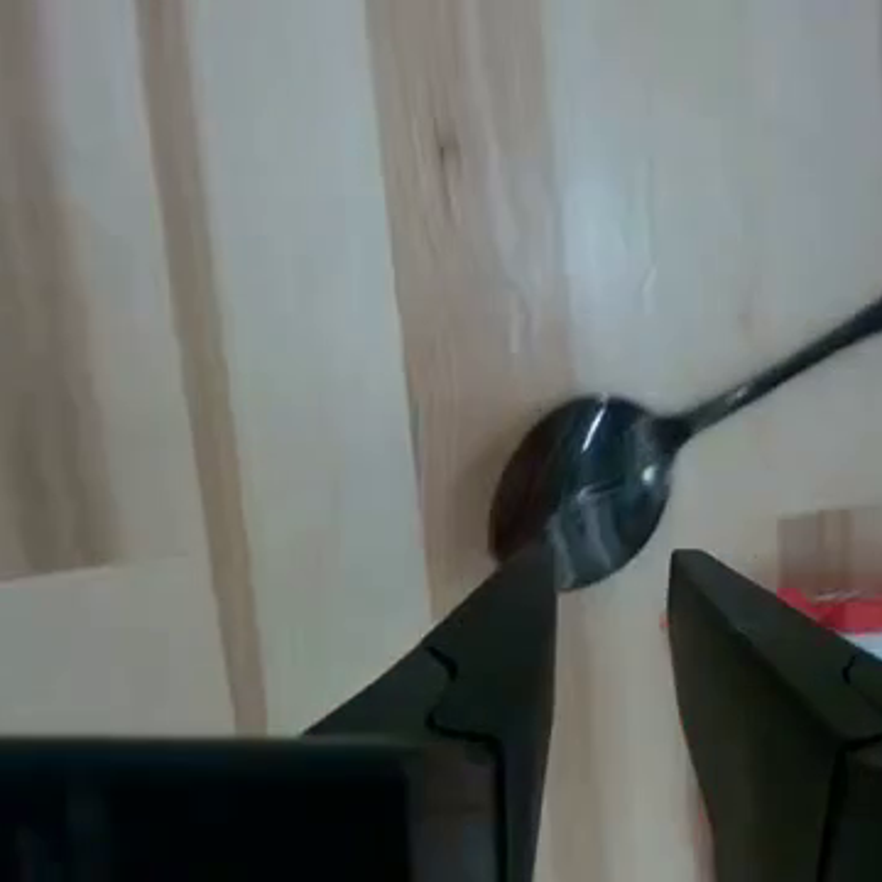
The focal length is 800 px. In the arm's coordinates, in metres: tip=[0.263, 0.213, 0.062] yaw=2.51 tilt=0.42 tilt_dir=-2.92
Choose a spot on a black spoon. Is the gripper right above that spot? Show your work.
Black spoon: at (601, 478)
Going straight down, the gripper lands at: (508, 520)
Error right in the picture ≈ 0.019 m
Error up in the picture ≈ 0.009 m
Picture right, in the arm's axes = (cos(yaw), sin(yaw)) = (cos(2.51), sin(2.51)) = (-0.807, 0.590)
Picture up, in the arm's axes = (-sin(yaw), cos(yaw)) = (-0.590, -0.807)
Move = error right × picture right + error up × picture up = 0.019 × (-0.807, 0.590) + 0.009 × (-0.590, -0.807) = (-0.021, 0.004) m
Goal = tip + move = (0.263, 0.213) + (-0.021, 0.004) = (0.242, 0.217) m
Distance to move = √((-0.021)² + 0.004²) = 0.021 m
Lined up (within 0.02 m)? 0.021 ≥ 0.02, so no
